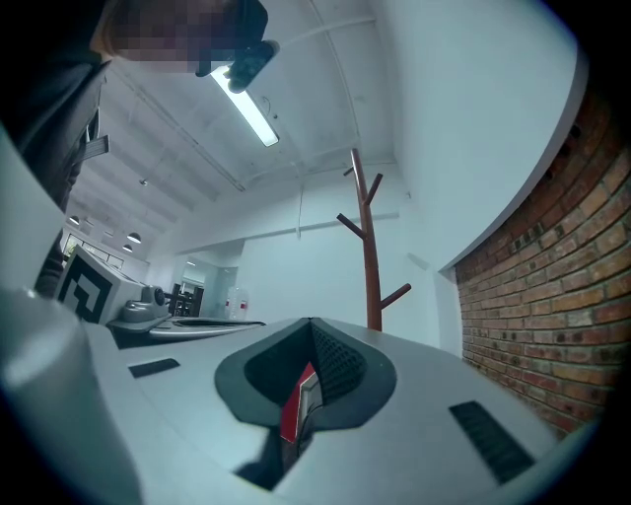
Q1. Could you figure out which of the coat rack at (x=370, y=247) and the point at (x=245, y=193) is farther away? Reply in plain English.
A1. Farther: the point at (x=245, y=193)

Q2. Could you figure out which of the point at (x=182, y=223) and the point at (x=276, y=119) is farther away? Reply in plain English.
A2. Farther: the point at (x=182, y=223)

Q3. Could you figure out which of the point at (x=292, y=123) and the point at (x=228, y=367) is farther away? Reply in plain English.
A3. Farther: the point at (x=292, y=123)

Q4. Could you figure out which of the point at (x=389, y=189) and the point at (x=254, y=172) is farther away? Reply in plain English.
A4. Farther: the point at (x=254, y=172)

